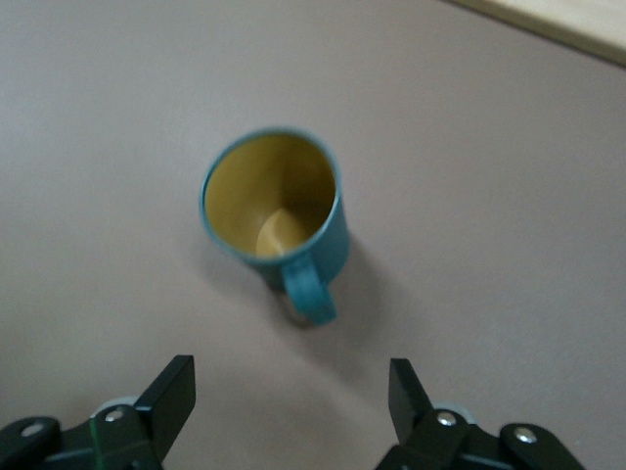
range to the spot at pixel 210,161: 34.5 cm
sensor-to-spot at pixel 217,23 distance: 40.8 cm
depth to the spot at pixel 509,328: 25.6 cm
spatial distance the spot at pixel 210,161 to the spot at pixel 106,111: 14.3 cm
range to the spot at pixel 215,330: 28.9 cm
